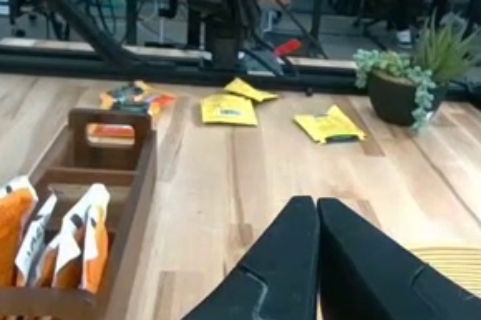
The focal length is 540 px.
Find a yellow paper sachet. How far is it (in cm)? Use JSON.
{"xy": [223, 106], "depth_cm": 66.3}
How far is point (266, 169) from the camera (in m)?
0.53
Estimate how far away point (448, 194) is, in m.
0.52
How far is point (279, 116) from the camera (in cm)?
66.7
